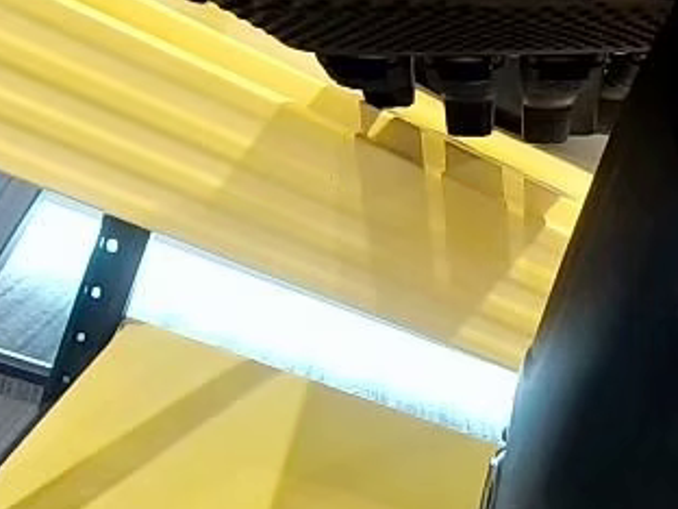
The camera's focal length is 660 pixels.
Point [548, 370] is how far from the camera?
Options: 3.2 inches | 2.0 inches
3.2 inches
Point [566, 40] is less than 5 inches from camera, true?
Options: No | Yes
Yes
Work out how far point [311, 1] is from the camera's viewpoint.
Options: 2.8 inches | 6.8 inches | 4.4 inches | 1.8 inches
2.8 inches
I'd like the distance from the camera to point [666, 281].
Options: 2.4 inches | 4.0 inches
2.4 inches
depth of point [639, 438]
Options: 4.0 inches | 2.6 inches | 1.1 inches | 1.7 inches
2.6 inches
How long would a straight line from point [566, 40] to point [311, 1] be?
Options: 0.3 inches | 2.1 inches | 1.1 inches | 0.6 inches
1.1 inches
